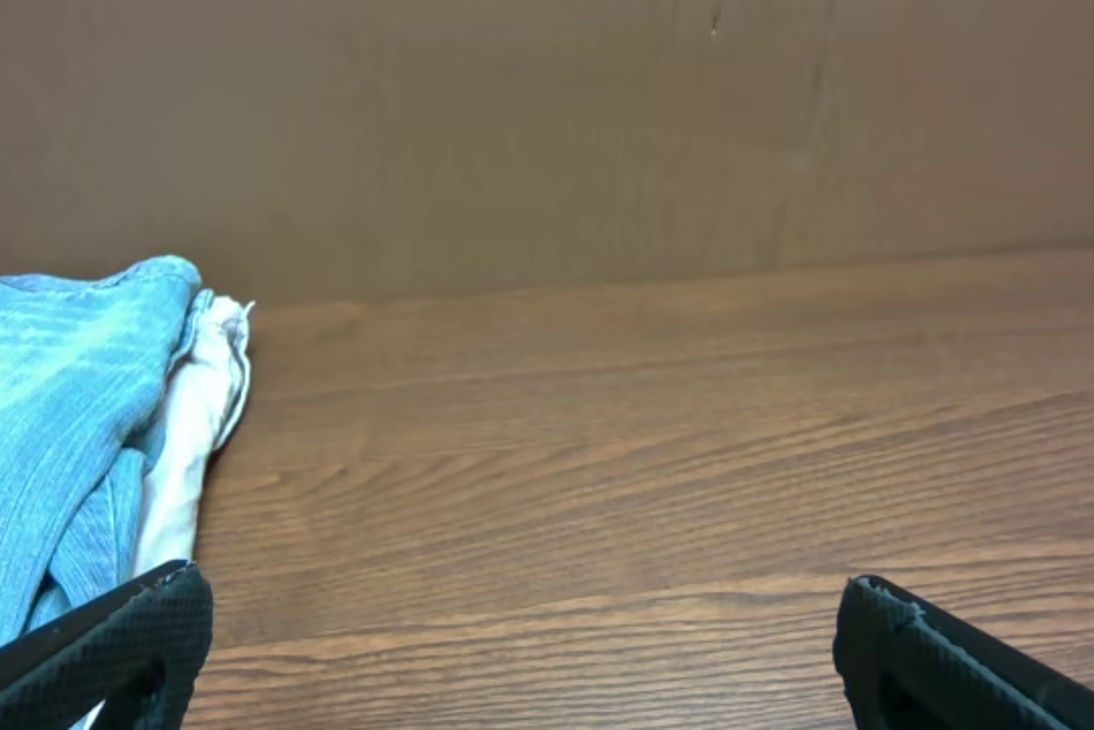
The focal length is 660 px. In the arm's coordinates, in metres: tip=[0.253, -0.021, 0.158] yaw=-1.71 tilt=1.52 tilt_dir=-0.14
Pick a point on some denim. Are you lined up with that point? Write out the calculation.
Denim: at (1, 447)
Spot straight below the gripper: below the picture
Error right in the picture ~ -0.242 m
Error up in the picture ~ 0.173 m
Picture right, in the arm's axes = (cos(yaw), sin(yaw)) = (cos(-1.71), sin(-1.71)) = (-0.139, -0.990)
Picture up, in the arm's axes = (-sin(yaw), cos(yaw)) = (0.990, -0.139)
Move = error right * picture right + error up * picture up = -0.242 * (-0.139, -0.990) + 0.173 * (0.990, -0.139) = (0.205, 0.216) m
Goal = tip + move = (0.253, -0.021) + (0.205, 0.216) = (0.458, 0.195) m
Length of the move = sqrt(0.205**2 + 0.216**2) = 0.298 m
Lined up (within 0.02 m)? 0.298 >= 0.02, so no
